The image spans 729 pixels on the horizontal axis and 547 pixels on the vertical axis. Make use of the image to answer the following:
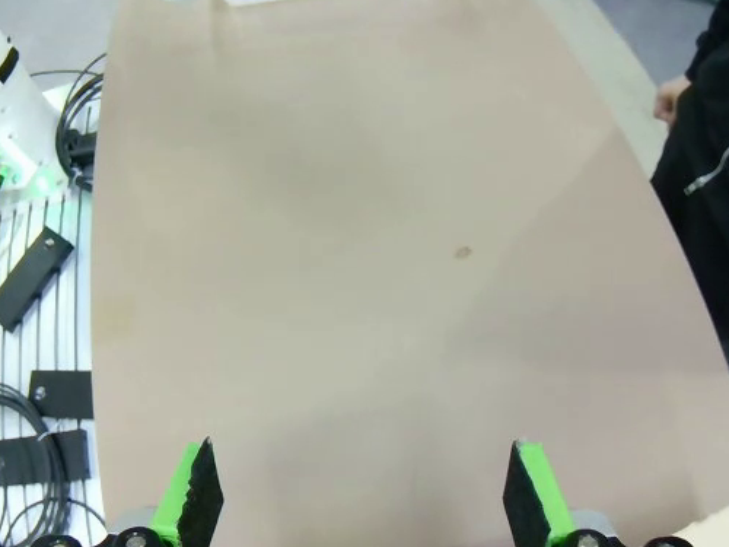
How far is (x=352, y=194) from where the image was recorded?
20.10 inches

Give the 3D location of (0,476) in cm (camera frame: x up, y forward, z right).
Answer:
(-24.6, 50.7, -44.8)

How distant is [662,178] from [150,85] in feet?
2.333

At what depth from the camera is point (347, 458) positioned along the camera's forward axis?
1.325ft

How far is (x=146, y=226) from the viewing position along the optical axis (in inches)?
19.57

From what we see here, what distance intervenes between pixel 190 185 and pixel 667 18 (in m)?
2.466

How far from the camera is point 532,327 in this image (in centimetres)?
45.3

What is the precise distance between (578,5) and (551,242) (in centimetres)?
203.5

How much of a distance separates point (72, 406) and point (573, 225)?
1.952 ft

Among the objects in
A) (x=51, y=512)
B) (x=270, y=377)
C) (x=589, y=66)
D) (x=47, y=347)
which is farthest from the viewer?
(x=589, y=66)

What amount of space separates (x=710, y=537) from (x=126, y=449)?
457 millimetres

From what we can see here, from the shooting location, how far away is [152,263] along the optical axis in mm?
479

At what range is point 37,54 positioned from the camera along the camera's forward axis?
1938 millimetres

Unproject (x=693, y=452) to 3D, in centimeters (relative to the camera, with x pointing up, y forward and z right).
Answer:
(-15.9, 40.0, 30.5)

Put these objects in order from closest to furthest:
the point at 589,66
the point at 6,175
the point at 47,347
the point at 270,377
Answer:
the point at 270,377 → the point at 47,347 → the point at 6,175 → the point at 589,66

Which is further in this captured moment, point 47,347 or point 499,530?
point 47,347

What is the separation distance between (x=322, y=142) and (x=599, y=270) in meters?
0.307

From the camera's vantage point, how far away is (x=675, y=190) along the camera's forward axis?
25.10 inches

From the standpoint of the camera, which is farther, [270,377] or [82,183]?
[82,183]

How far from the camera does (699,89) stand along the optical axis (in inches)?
21.30

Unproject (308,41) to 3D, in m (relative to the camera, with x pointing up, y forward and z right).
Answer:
(0.289, 0.611, -0.066)

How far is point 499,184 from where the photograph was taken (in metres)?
0.518
